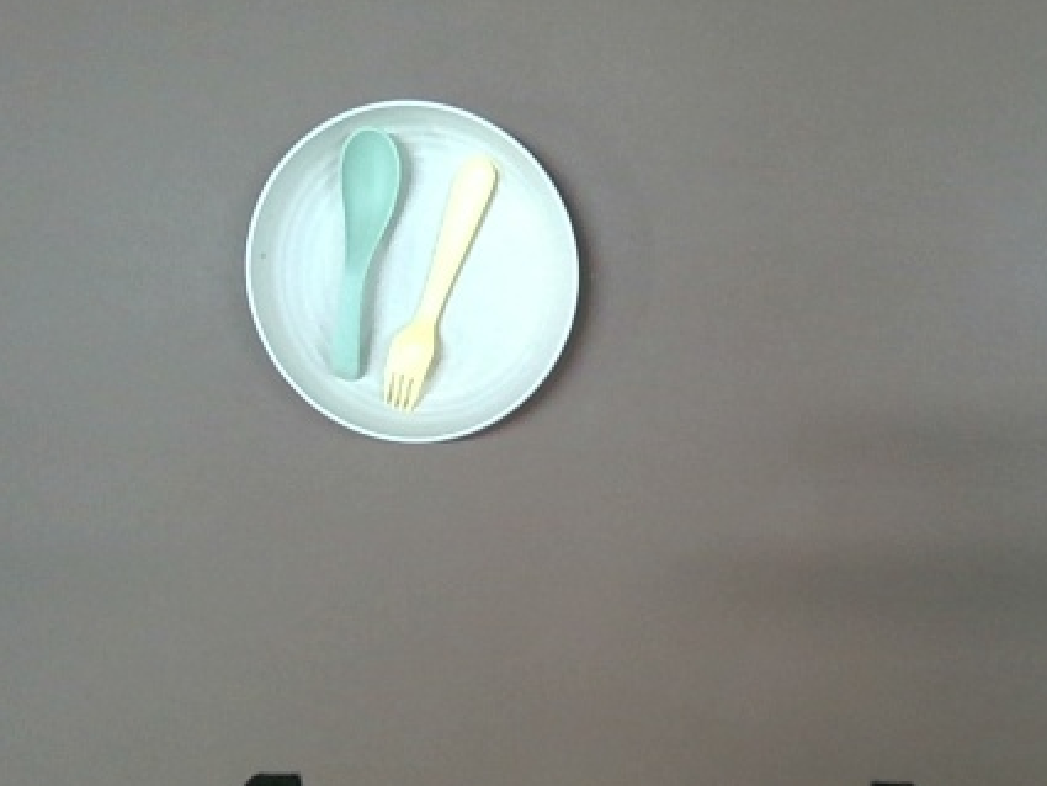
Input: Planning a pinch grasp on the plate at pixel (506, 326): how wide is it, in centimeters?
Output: 20.0 cm
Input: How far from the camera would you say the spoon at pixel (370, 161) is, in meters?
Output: 0.562 m
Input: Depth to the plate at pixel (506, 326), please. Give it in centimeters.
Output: 58.8 cm
